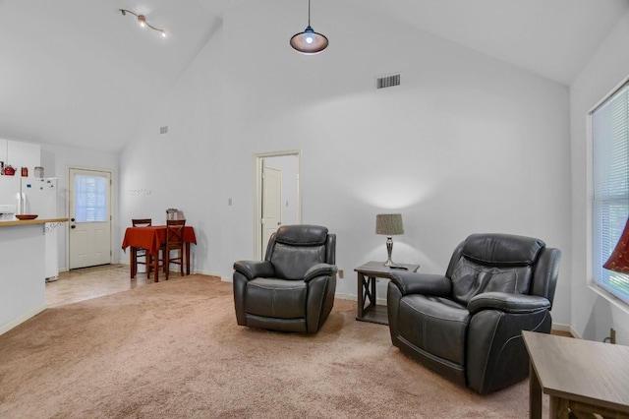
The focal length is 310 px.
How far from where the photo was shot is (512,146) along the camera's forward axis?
318 cm

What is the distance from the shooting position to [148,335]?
111 inches

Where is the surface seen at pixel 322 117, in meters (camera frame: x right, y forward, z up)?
(0.11, 4.20, 1.23)

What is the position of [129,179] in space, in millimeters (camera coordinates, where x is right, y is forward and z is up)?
(-3795, 6410, 614)

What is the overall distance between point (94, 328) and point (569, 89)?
5.04 m

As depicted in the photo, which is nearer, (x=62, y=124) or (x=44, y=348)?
(x=44, y=348)

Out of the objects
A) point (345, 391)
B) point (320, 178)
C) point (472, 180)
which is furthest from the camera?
point (320, 178)

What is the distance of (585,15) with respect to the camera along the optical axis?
6.63ft

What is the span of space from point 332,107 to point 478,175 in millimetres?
1966

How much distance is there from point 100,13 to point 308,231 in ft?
13.1

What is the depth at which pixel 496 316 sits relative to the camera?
1.85m

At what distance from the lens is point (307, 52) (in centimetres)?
289

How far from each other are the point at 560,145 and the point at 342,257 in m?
2.58

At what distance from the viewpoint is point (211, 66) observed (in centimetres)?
534

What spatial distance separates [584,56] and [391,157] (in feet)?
6.12

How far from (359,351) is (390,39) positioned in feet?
11.4

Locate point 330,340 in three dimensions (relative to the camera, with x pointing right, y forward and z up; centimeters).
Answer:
(14, 275, -115)

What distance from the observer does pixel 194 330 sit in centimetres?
294

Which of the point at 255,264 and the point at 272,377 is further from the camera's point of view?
the point at 255,264

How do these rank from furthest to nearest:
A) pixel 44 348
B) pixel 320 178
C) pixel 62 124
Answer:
pixel 62 124
pixel 320 178
pixel 44 348

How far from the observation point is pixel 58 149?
5641mm

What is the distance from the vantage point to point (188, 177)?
5.67 m

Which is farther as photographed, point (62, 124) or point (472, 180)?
point (62, 124)
